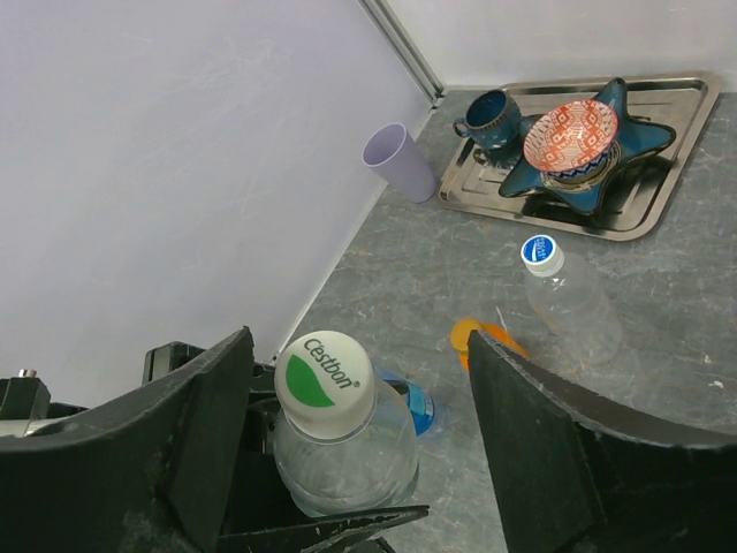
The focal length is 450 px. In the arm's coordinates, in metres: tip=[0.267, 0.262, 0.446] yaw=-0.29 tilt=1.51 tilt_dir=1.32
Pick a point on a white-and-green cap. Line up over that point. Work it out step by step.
White-and-green cap: at (324, 377)
Going straight down, the gripper lands at: (372, 347)
Error right in the picture ≈ -0.016 m
Error up in the picture ≈ -0.009 m
Picture right, in the arm's axes = (cos(yaw), sin(yaw)) = (cos(-0.29), sin(-0.29)) = (0.958, -0.286)
Picture up, in the arm's axes = (-sin(yaw), cos(yaw)) = (0.286, 0.958)
Move = error right · picture right + error up · picture up = -0.016 · (0.958, -0.286) + (-0.009) · (0.286, 0.958) = (-0.018, -0.004) m
Target = tip + move = (0.267, 0.262) + (-0.018, -0.004) = (0.249, 0.258) m
Length of the move = √((-0.018)² + (-0.004)²) = 0.018 m
Lined up before moving (within 0.02 m)? 0.018 < 0.02, so yes
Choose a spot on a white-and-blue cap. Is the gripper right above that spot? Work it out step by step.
White-and-blue cap: at (544, 258)
Going straight down, the gripper lands at: (372, 347)
Error right in the picture ≈ 0.028 m
Error up in the picture ≈ 0.159 m
Picture right, in the arm's axes = (cos(yaw), sin(yaw)) = (cos(-0.29), sin(-0.29)) = (0.958, -0.286)
Picture up, in the arm's axes = (-sin(yaw), cos(yaw)) = (0.286, 0.958)
Move = error right · picture right + error up · picture up = 0.028 · (0.958, -0.286) + 0.159 · (0.286, 0.958) = (0.072, 0.144) m
Target = tip + move = (0.267, 0.262) + (0.072, 0.144) = (0.339, 0.406) m
Length of the move = √(0.072² + 0.144²) = 0.161 m
Lined up (within 0.02 m)? 0.161 ≥ 0.02, so no
